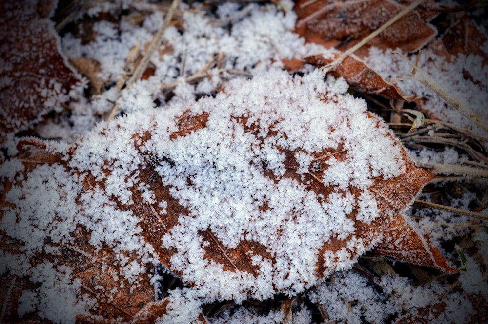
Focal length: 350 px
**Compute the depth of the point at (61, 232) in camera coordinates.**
7.5 cm

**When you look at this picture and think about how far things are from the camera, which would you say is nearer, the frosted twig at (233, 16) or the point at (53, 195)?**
the point at (53, 195)

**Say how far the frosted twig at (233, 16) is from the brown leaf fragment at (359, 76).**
4.3 cm

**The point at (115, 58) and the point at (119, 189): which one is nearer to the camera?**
the point at (119, 189)

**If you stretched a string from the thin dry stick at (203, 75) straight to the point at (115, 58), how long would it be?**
2.8 cm

